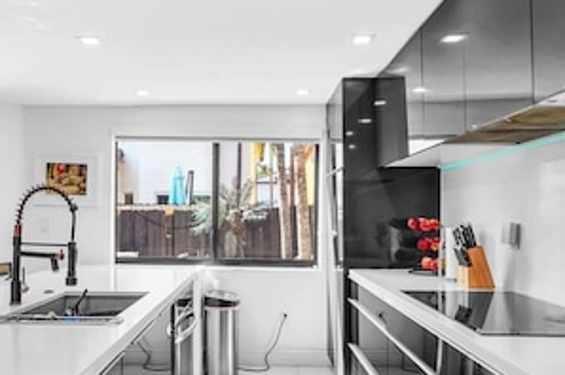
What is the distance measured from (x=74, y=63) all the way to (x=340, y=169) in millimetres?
2080

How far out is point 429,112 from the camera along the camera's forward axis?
3.18 metres

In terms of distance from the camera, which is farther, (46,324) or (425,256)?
(425,256)

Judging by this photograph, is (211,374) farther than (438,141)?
Yes

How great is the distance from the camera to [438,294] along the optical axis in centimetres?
299

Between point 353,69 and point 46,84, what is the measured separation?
2.41 m

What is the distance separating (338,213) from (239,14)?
210 centimetres

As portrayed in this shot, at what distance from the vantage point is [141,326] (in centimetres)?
202

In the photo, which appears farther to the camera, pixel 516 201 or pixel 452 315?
pixel 516 201

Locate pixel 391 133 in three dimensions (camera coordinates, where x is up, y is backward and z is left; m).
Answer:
(0.35, -4.05, -0.72)

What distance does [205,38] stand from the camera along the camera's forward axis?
3.55 m

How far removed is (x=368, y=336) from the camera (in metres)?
3.89

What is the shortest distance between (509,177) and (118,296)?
6.89 feet

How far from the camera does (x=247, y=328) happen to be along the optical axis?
548 centimetres

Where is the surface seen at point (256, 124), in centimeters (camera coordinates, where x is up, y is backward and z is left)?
(58, -564, 24)

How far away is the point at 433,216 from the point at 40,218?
3619 mm

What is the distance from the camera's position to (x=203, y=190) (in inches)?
229

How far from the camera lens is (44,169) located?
5698 millimetres

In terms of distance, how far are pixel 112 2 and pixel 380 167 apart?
2.32 meters

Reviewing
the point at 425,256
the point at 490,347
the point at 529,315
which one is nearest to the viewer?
the point at 490,347

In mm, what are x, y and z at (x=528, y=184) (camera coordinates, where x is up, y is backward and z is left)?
(8, -2991, -1192)

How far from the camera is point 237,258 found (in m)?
5.74

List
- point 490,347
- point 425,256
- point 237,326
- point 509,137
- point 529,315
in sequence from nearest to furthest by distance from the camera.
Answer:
point 490,347 < point 529,315 < point 509,137 < point 425,256 < point 237,326
